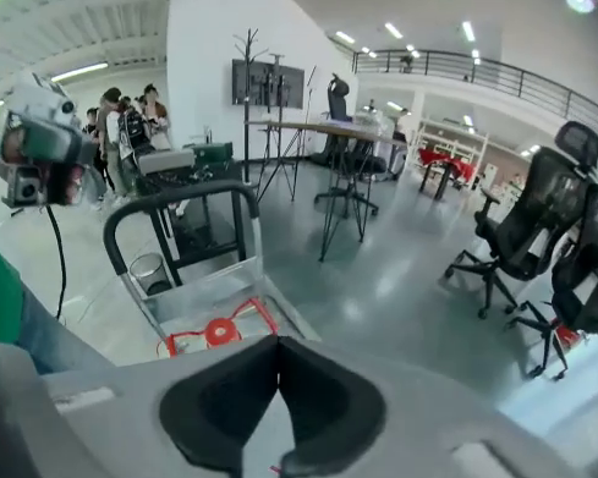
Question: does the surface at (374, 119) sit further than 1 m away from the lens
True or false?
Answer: True

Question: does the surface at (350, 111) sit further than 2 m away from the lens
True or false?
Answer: True

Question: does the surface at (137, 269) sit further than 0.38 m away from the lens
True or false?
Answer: True

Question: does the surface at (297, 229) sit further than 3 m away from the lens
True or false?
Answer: False

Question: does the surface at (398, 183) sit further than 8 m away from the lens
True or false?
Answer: False

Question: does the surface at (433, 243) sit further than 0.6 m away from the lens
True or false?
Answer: True

